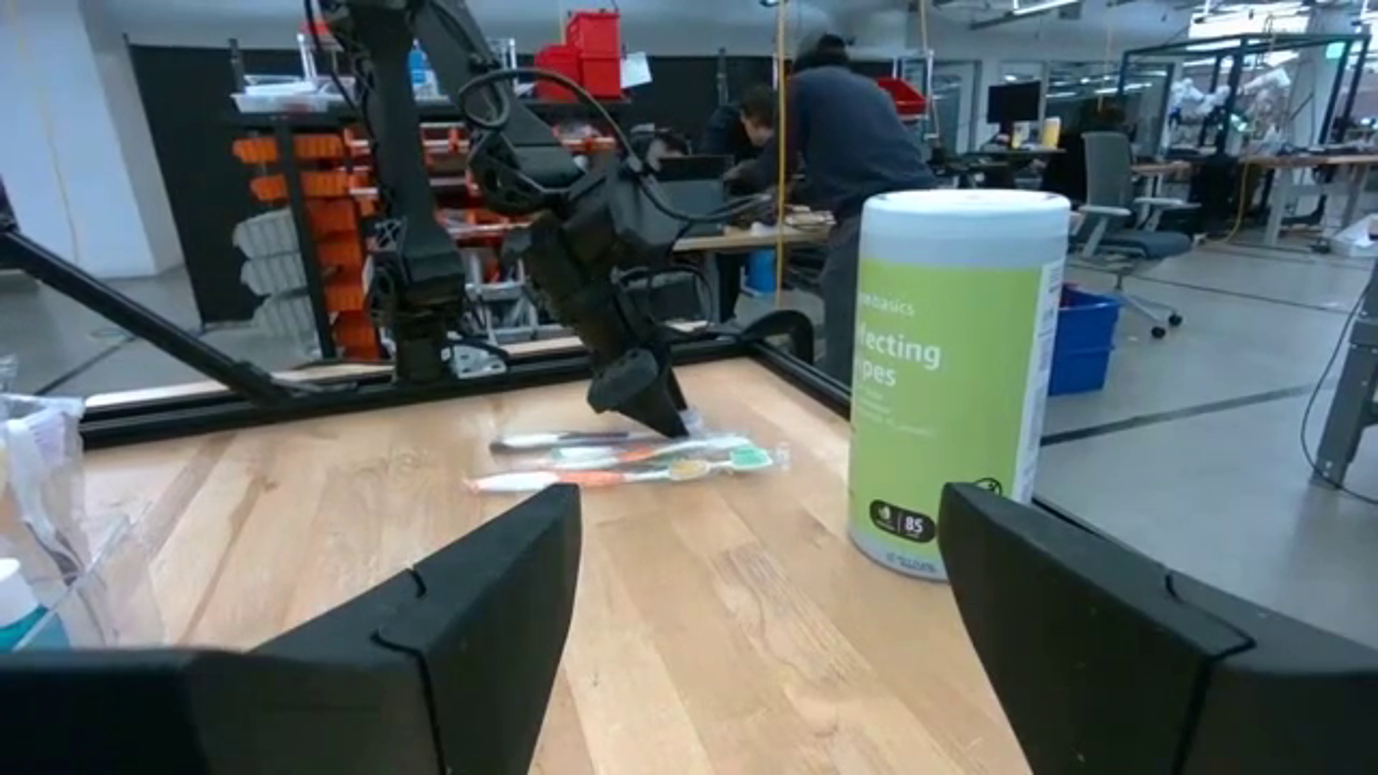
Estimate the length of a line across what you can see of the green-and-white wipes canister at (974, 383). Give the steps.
True span ≈ 10.1 cm
Opposite edges: (854, 377), (1045, 388)
Span in the image = sqrt((1045 - 854)^2 + (388 - 377)^2) = 191 px
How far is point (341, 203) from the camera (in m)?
2.444
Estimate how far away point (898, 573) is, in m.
0.417
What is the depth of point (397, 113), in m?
0.630
